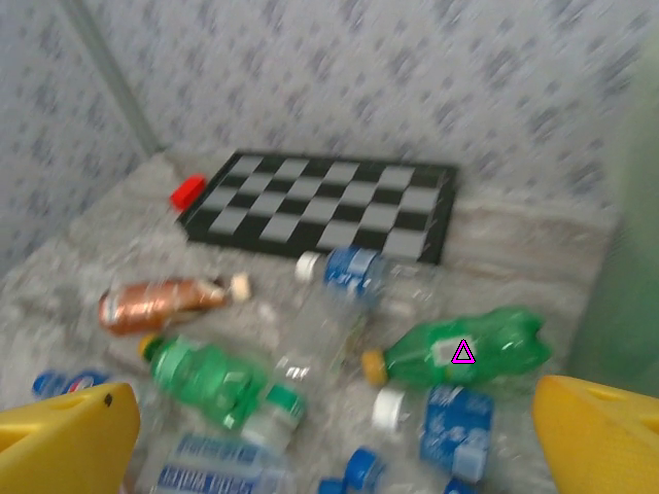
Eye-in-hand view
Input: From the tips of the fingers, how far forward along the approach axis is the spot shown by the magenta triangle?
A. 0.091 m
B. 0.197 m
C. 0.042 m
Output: B
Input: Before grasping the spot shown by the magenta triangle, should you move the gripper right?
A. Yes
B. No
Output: A
